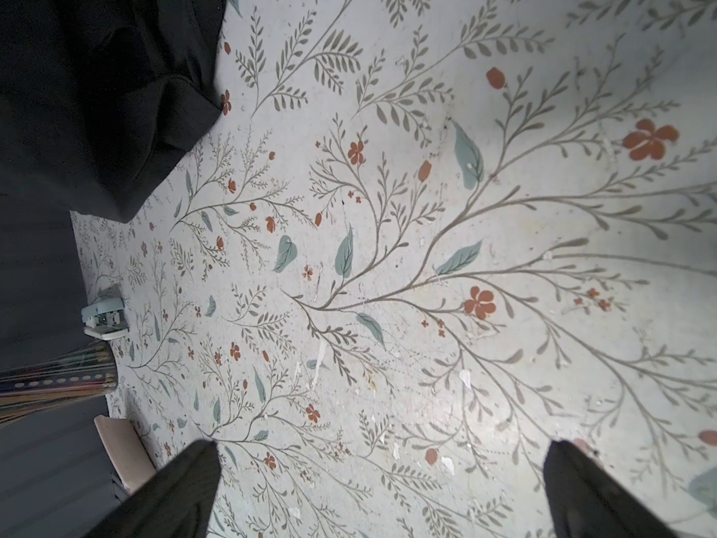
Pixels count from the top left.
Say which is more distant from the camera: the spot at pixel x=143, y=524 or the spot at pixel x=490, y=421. the spot at pixel x=490, y=421
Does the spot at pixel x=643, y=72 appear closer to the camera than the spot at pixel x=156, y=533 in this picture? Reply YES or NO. NO
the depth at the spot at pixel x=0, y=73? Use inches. 10.6 in
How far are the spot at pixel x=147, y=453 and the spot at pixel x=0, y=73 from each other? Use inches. 18.7 in
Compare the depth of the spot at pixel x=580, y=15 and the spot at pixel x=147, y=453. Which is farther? the spot at pixel x=147, y=453
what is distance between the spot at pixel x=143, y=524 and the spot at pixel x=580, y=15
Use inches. 7.5 in
